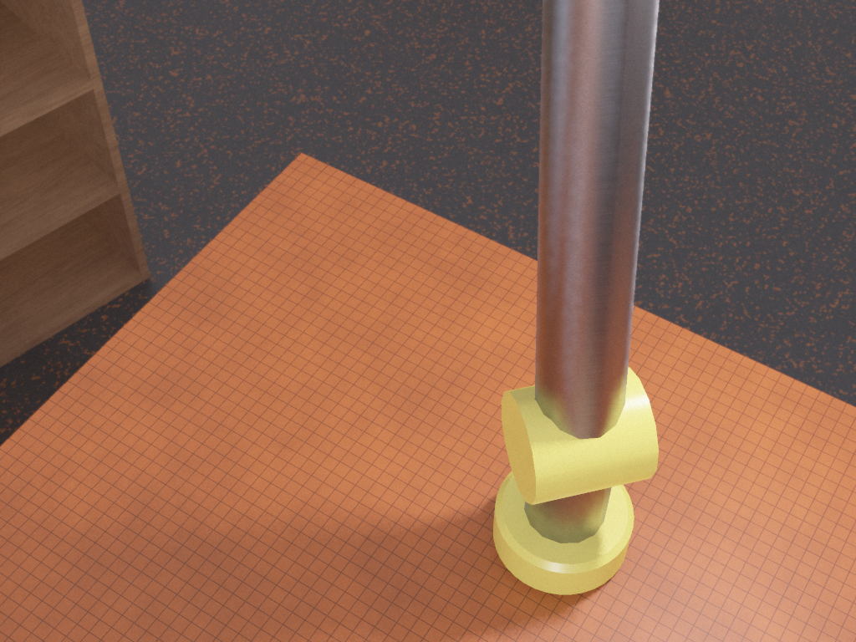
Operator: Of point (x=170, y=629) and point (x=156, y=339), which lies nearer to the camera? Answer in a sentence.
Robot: Between point (x=170, y=629) and point (x=156, y=339), the one more in the foreground is point (x=170, y=629).
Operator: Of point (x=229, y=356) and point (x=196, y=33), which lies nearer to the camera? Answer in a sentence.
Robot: Between point (x=229, y=356) and point (x=196, y=33), the one more in the foreground is point (x=229, y=356).
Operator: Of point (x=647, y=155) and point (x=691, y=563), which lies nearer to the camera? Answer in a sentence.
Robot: Between point (x=647, y=155) and point (x=691, y=563), the one more in the foreground is point (x=691, y=563).
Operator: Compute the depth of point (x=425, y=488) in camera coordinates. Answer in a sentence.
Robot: Seen from the camera, point (x=425, y=488) lies at a depth of 81.6 centimetres.
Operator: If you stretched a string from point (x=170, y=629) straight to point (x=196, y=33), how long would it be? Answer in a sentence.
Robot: Measured in 3D, the distance from point (x=170, y=629) to point (x=196, y=33) is 167.9 centimetres.
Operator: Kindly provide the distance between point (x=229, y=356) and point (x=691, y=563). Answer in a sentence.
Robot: Taking depth into account, point (x=229, y=356) and point (x=691, y=563) are 34.5 centimetres apart.
